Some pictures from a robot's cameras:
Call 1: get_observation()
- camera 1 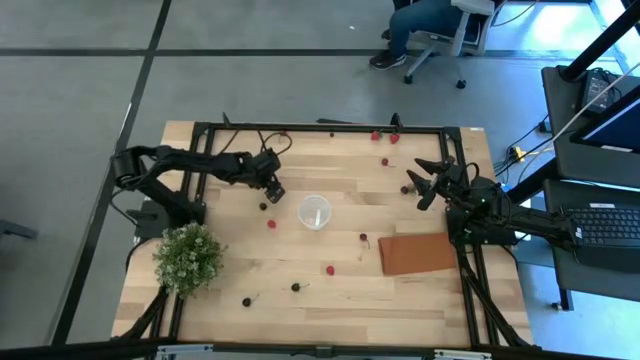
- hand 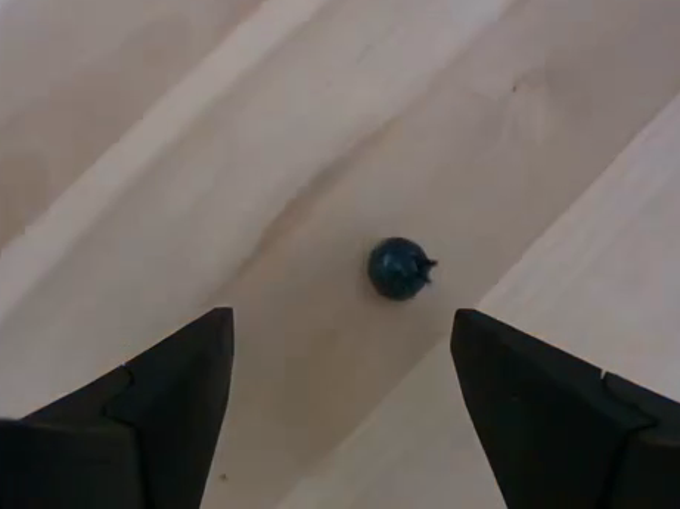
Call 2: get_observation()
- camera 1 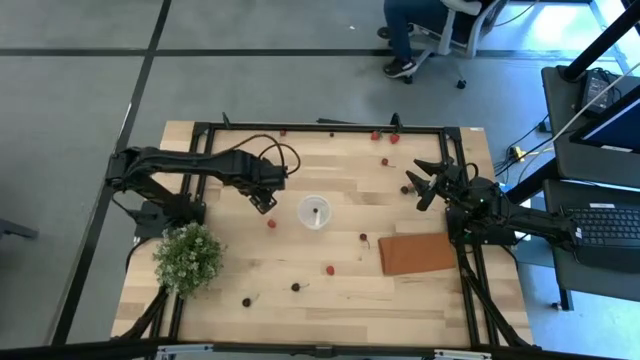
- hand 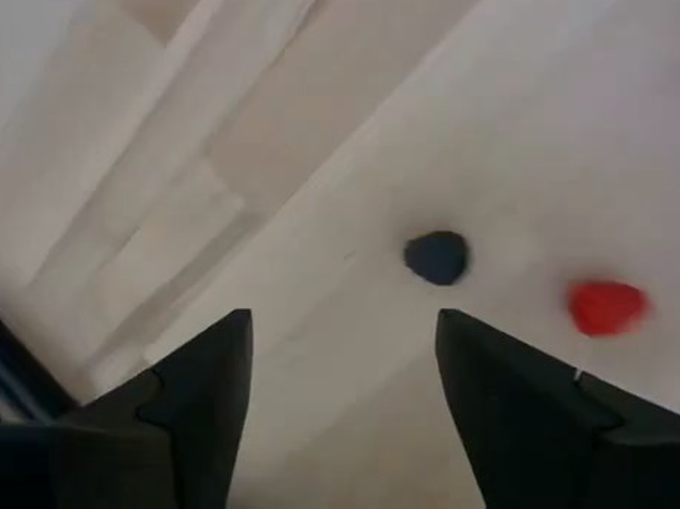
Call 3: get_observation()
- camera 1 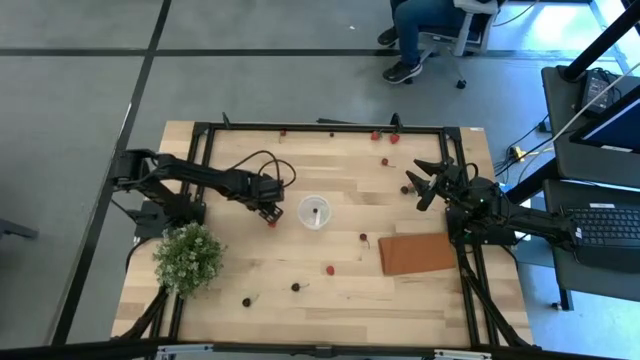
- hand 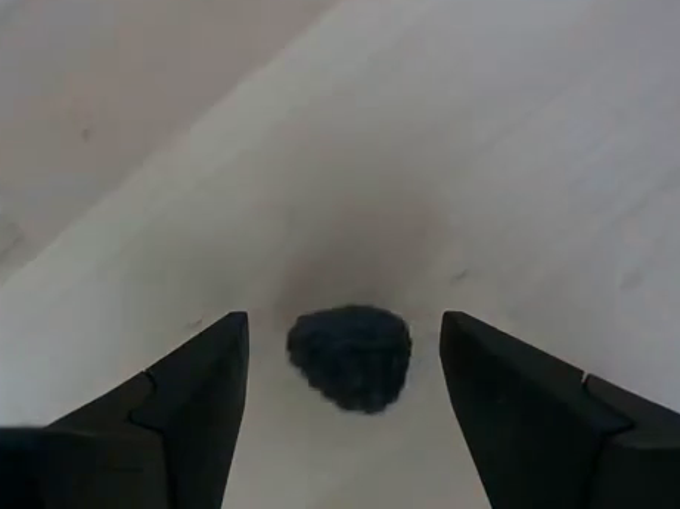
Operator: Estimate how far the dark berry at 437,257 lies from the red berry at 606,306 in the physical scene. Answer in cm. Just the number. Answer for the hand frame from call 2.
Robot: 7.2
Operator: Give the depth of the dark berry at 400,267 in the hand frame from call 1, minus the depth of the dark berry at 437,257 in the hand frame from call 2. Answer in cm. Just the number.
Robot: -8.7
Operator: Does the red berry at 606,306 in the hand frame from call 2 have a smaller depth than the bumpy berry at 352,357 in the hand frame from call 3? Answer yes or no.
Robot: no
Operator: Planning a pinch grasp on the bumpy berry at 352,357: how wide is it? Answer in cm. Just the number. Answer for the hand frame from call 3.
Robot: 3.0
